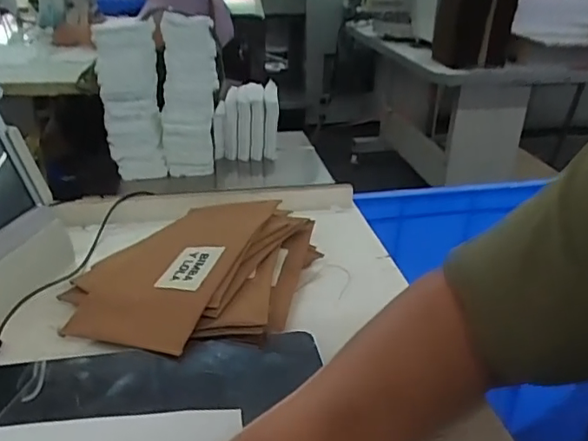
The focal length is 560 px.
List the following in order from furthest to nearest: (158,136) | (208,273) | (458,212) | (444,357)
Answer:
(158,136) > (458,212) > (208,273) > (444,357)

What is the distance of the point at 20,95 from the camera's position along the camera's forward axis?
164.7 centimetres

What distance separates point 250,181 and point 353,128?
1.36 m

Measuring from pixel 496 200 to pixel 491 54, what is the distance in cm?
119.1

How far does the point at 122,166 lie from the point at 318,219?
42.01 inches

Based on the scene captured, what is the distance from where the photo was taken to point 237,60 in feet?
6.26

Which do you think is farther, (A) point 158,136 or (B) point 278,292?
(A) point 158,136

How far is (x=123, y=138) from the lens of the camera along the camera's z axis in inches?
60.90

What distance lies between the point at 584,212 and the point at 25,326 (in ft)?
1.40

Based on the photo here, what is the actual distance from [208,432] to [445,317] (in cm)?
16.7

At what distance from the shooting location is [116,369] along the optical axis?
41.5 centimetres

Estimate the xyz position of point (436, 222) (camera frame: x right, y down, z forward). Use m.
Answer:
(0.214, 0.003, 0.836)

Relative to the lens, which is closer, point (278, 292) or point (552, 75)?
point (278, 292)

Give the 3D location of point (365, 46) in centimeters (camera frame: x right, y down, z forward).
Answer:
(32.9, -80.4, 256.2)

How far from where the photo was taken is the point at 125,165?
1566mm

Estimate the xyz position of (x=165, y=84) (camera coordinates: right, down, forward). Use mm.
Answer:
(-353, -373, 1526)

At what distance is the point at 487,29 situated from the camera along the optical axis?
1838mm

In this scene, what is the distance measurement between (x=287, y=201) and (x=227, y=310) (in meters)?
0.25

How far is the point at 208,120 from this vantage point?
1.58 metres

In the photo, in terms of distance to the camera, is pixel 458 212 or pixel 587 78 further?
pixel 587 78

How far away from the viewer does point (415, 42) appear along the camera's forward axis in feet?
7.33

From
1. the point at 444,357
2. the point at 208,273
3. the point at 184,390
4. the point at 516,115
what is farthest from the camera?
the point at 516,115

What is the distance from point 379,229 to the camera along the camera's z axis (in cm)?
81.8
